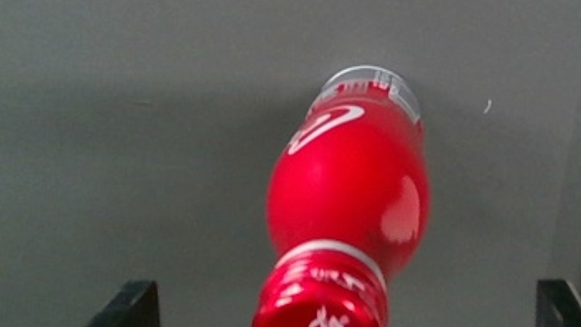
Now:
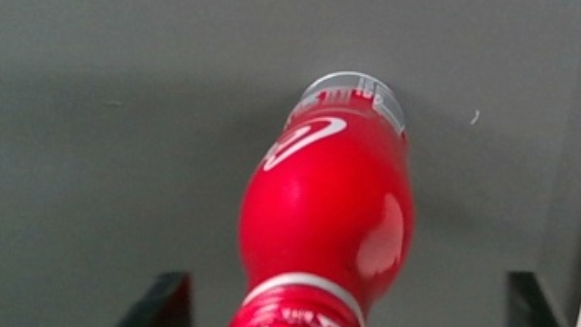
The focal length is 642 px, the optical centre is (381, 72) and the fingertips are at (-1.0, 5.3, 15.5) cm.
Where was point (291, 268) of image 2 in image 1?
[317, 236]
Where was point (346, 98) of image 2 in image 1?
[363, 89]
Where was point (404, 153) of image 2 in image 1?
[419, 139]
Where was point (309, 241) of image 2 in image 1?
[333, 213]
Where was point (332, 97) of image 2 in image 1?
[350, 88]
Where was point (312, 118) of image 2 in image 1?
[332, 107]
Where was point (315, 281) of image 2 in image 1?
[339, 246]
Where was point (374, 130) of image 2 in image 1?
[391, 117]
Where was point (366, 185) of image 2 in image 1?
[384, 165]
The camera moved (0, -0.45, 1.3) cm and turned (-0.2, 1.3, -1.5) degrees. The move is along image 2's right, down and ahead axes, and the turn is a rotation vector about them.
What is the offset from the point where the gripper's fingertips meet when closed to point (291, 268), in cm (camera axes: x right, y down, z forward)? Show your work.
Match in image 1: (317, 236)
Lens distortion: small
With the camera's turn undone = (317, 236) rotated by (0.2, -1.3, 1.5) degrees = (298, 232)
Shift in y = 232 - 268 = -36 px
Pixels from centre = 232 - 72 = 160 px
Depth = (focal length * move down - pixels from centre * move ahead) / shift = (642 * (-0.45) - 160 * 1.3) / (-36) = (-288.9 - 208) / (-36) = -496.9 / (-36) = 13.8 cm
Right of the camera = (x - centre x) * depth / focal length = (291 - 381) * 13.8 / 642 = -1.9 cm
Down from the camera = (y - centre y) * depth / focal length = (268 - 72) * 13.8 / 642 = 4.2 cm
From the fingertips = (right, down, depth) - fingertips = (-1.9, 4.2, 13.8) - (-1.0, 5.3, 15.5) = (-0.9, -1.1, -1.7) cm
If I closed now, would that point be between the fingertips? maybe
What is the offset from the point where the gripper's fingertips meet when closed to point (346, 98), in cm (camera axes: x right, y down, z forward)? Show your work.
Match in image 1: (363, 89)
Lens distortion: small, but the parallax is too slight for a reliable depth
Estimated depth ≈ 25.3 cm
Right of the camera = (x - centre x) * depth / focal length = (346 - 381) * 25.3 / 642 = -1.4 cm
Down from the camera = (y - centre y) * depth / focal length = (98 - 72) * 25.3 / 642 = 1.0 cm
From the fingertips = (right, down, depth) - fingertips = (-1.4, 1.0, 25.3) - (-1.0, 5.3, 15.5) = (-0.4, -4.3, 9.8) cm
If I closed now, would that point be between the fingertips? no
